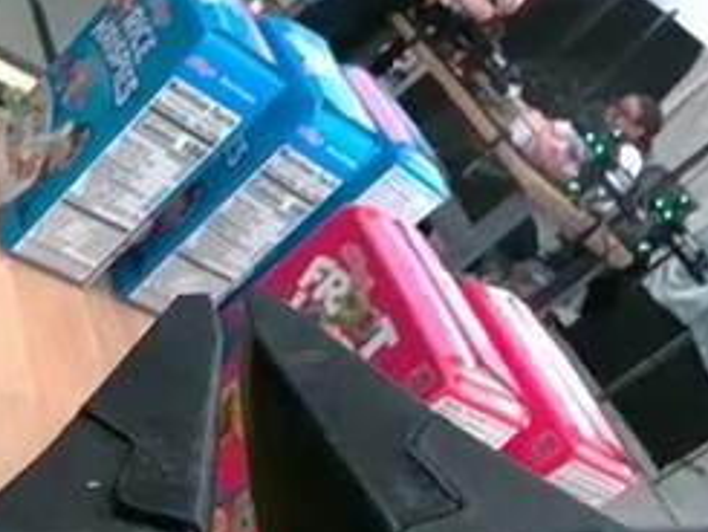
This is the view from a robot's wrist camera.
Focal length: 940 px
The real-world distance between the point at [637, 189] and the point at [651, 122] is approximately 0.39 m.
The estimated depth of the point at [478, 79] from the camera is 3.66 m.
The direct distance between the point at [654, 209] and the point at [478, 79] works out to 0.83 m.
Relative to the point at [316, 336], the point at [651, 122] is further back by 3.93 m.
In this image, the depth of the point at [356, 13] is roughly 3.84 m.
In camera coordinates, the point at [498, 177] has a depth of 3.60 m.
